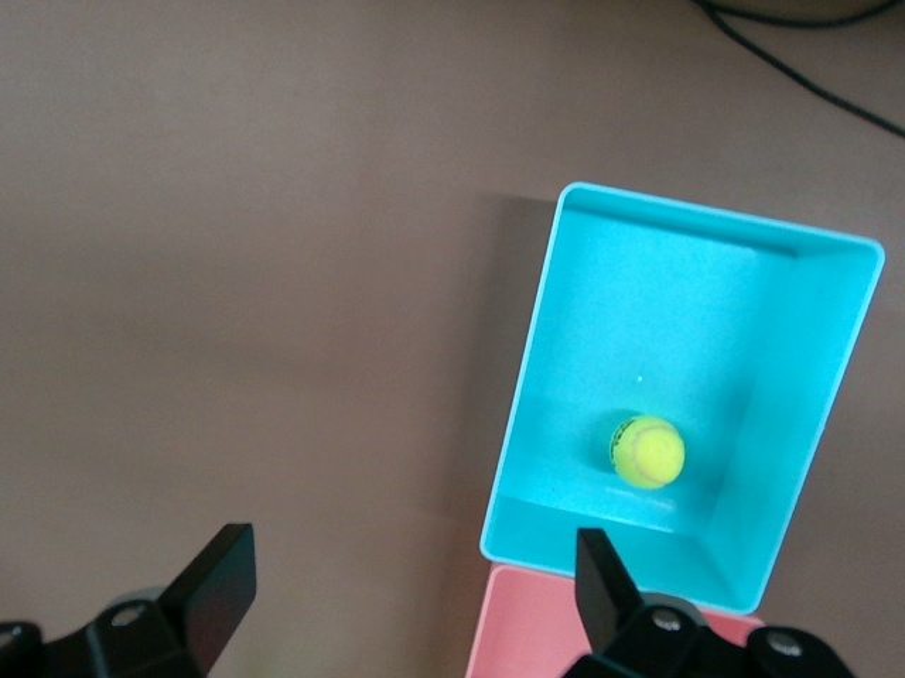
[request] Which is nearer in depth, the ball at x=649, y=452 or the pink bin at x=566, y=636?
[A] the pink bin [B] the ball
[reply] [B] the ball
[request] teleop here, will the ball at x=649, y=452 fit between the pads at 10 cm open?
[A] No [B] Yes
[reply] [B] Yes
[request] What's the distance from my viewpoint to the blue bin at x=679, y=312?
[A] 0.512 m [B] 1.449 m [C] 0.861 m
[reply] [A] 0.512 m
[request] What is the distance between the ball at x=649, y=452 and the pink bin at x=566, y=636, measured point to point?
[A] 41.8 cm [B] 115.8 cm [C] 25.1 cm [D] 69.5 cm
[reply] [C] 25.1 cm
